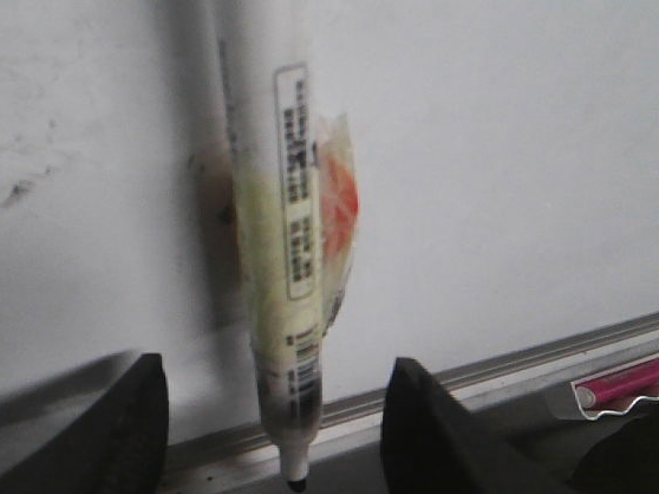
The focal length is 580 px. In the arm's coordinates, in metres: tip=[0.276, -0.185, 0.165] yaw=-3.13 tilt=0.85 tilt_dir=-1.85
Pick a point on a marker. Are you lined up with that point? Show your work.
Marker: at (294, 301)
Going straight down, the gripper lands at: (279, 397)
Gap right in the picture: about -0.004 m
Gap up in the picture: about 0.014 m
Picture right, in the arm's axes = (cos(yaw), sin(yaw)) = (cos(-3.13), sin(-3.13)) = (-1.000, -0.012)
Picture up, in the arm's axes = (-sin(yaw), cos(yaw)) = (0.012, -1.000)
Move = gap right * picture right + gap up * picture up = -0.004 * (-1.000, -0.012) + 0.014 * (0.012, -1.000) = (0.004, -0.014) m
Goal = tip + move = (0.276, -0.185) + (0.004, -0.014) = (0.280, -0.199) m
Distance to move = sqrt(0.004^2 + (-0.014)^2) = 0.015 m
Lined up (within 0.02 m)? 0.015 < 0.02, so yes
